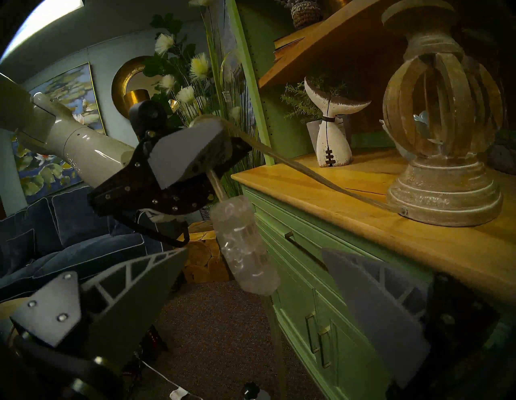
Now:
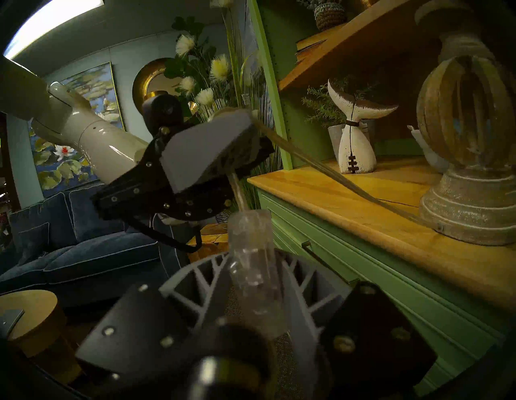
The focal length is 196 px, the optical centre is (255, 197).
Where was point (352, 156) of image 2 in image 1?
[328, 150]
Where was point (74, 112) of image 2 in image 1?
[57, 120]
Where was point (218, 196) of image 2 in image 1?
[202, 191]
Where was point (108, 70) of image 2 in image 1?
[87, 71]
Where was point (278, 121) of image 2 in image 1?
[259, 118]
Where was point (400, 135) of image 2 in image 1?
[375, 128]
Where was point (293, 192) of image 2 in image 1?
[274, 186]
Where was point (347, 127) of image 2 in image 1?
[323, 122]
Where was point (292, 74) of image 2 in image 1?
[270, 72]
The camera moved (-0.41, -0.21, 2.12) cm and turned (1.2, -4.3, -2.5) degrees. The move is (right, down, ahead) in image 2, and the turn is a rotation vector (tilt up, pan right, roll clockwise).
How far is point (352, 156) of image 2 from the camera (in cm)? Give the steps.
In image 1: (328, 150)
Lens distortion: small
Without the rotation = (328, 150) rotated by (-1.2, 4.3, 2.5) degrees = (347, 157)
Shift in x = 347 - 352 = -5 px, too small to triangulate
Depth by eye: about 45.4 cm
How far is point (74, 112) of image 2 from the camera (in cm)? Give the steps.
In image 1: (57, 120)
Lens distortion: too large to triangulate
Depth by eye: about 28.9 cm
